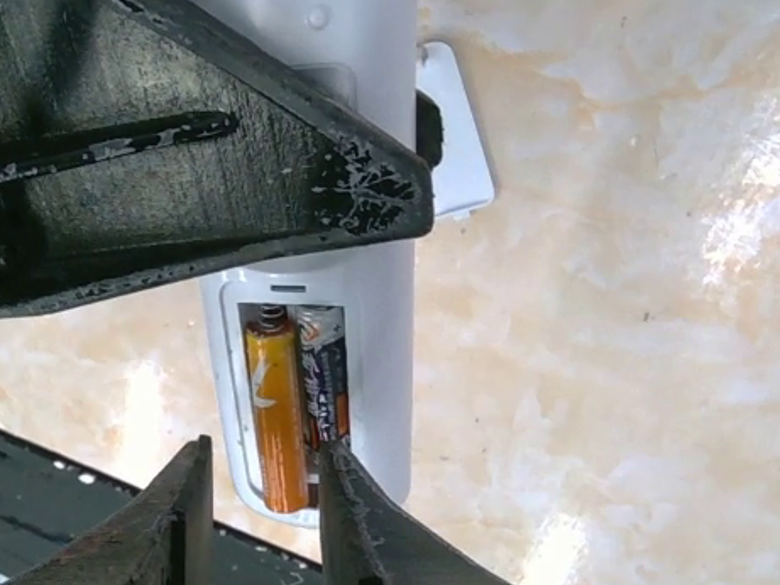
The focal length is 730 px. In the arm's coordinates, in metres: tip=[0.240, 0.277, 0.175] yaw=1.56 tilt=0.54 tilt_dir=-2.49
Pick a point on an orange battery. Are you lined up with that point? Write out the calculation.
Orange battery: at (271, 360)
Spot straight below the gripper: (279, 430)
Gap right in the image ≈ -0.001 m
Gap up in the image ≈ 0.017 m
Image right, in the arm's axes = (cos(yaw), sin(yaw)) = (cos(1.56), sin(1.56)) = (0.011, 1.000)
Image up, in the arm's axes = (-sin(yaw), cos(yaw)) = (-1.000, 0.011)
Move = gap right × image right + gap up × image up = -0.001 × (0.011, 1.000) + 0.017 × (-1.000, 0.011) = (-0.017, -0.001) m
Target = tip + move = (0.240, 0.277) + (-0.017, -0.001) = (0.223, 0.276) m
Length of the move = √((-0.017)² + (-0.001)²) = 0.017 m
Lined up (within 0.02 m)? 0.017 < 0.02, so yes
